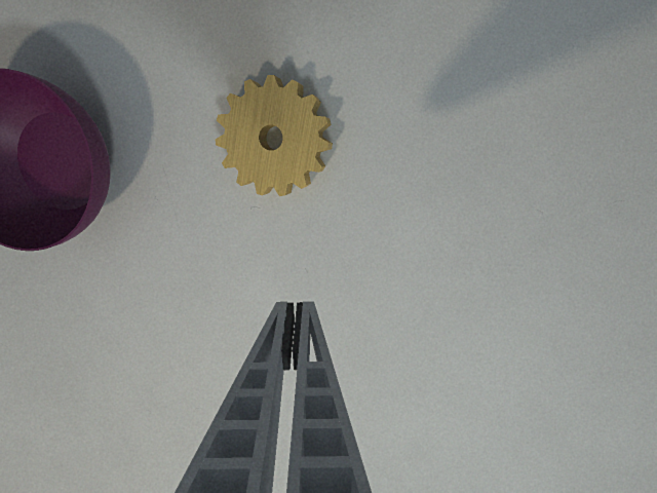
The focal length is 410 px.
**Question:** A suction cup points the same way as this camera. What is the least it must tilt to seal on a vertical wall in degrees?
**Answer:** 74

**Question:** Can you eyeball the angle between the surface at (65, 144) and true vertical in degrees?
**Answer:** 90

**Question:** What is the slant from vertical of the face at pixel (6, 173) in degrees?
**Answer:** 48

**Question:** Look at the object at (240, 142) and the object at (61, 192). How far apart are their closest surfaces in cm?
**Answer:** 5.3

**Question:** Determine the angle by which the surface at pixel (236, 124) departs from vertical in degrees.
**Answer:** 90

